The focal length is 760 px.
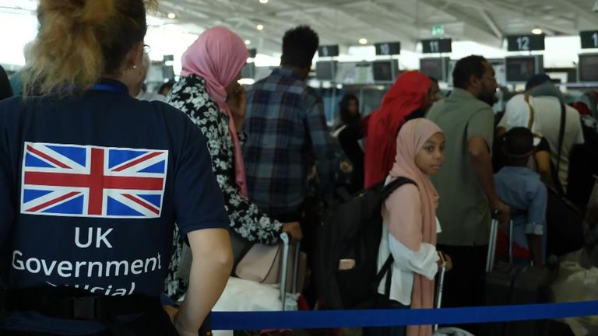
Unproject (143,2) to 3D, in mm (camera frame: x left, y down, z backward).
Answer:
(314, -335, -1539)

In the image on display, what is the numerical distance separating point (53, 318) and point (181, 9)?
6660 mm

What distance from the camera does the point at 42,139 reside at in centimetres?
145

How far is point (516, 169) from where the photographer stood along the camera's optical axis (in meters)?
4.68

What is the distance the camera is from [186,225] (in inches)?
60.3

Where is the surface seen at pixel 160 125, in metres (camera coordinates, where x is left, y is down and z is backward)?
(0.27, -0.08, -1.50)

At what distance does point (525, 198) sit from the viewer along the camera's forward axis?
4.62 m

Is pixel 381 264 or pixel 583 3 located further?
pixel 583 3

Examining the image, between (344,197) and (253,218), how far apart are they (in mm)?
518

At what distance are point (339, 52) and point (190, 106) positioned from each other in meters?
7.51

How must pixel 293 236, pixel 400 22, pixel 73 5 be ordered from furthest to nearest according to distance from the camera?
1. pixel 400 22
2. pixel 293 236
3. pixel 73 5

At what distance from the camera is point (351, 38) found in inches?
390

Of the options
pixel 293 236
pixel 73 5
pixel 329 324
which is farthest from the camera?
pixel 293 236

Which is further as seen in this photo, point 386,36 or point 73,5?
point 386,36

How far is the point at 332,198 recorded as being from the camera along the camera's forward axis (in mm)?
6559

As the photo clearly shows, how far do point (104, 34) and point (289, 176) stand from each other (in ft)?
8.26

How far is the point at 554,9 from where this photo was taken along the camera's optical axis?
7.52 meters

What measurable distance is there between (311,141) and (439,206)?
876 mm

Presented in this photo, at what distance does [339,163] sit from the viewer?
743 cm

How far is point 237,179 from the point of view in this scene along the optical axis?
2955 mm

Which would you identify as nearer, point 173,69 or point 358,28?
point 173,69

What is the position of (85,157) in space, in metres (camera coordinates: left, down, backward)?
(0.41, -0.02, -1.46)

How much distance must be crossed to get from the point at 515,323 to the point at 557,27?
4.68m
